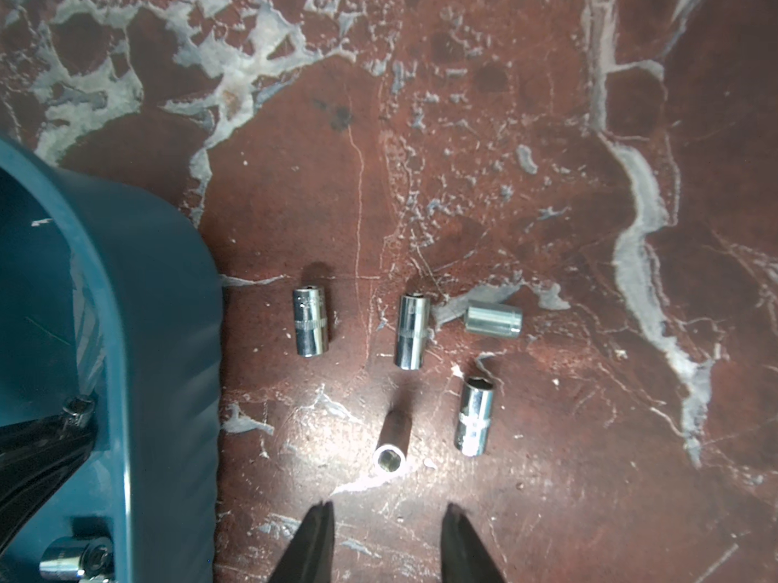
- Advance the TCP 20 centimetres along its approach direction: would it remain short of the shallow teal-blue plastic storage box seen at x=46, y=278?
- No
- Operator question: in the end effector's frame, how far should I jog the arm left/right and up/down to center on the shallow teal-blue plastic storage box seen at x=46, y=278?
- 155 millimetres to the left, then 26 millimetres up
